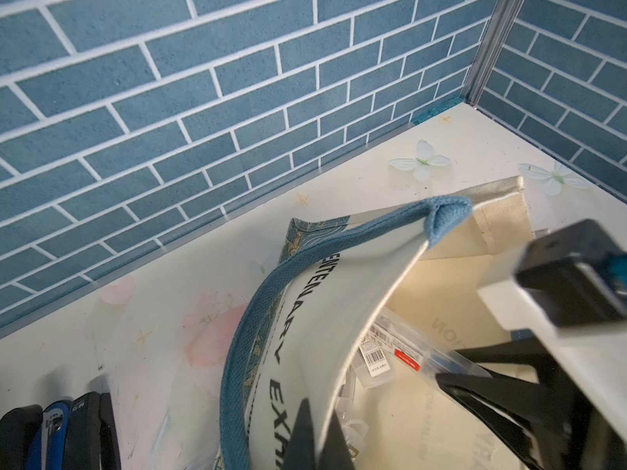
The surface at (33, 103) has a depth from the camera of 28 cm.
Between the surface at (583, 385) and the surface at (173, 287), the one closer to the camera is the surface at (583, 385).
The camera sees the surface at (576, 212) at a depth of 45 cm.
The distance between the lens and the surface at (432, 445) is 25 cm.
Measured in 3D, the distance from the surface at (33, 103) to the surface at (434, 232) is 40 cm.
Taking depth into account, the surface at (173, 287) and the surface at (583, 385) are 46 cm apart.
Measured from the camera, the surface at (216, 212) sits behind the surface at (434, 232) by 40 cm.
